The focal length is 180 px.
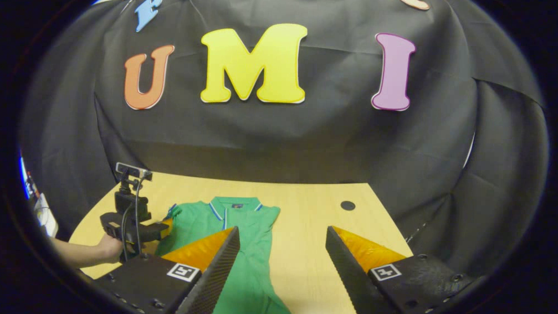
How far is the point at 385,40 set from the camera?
14.62 inches

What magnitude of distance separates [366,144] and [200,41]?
2.435 feet

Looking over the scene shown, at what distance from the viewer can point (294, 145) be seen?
594 millimetres

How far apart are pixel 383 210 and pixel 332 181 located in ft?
0.820

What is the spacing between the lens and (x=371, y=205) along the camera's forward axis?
566 mm

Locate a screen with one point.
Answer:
[24, 173]

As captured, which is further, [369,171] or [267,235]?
[369,171]

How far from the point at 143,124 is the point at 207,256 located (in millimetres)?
754

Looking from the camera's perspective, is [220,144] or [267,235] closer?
[267,235]

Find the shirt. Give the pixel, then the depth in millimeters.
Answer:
(253,259), 364 millimeters

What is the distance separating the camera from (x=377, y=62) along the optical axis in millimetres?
426

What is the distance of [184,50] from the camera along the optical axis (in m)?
0.468

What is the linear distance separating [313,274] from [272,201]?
12.66 inches

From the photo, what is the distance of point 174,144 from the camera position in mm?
614

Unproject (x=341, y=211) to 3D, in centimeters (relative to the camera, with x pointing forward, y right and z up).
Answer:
(54.7, 21.1, -21.0)

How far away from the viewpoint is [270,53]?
1.516 ft

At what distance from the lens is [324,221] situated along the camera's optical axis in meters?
0.506

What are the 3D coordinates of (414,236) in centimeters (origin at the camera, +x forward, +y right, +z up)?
(67.8, 76.4, -52.2)
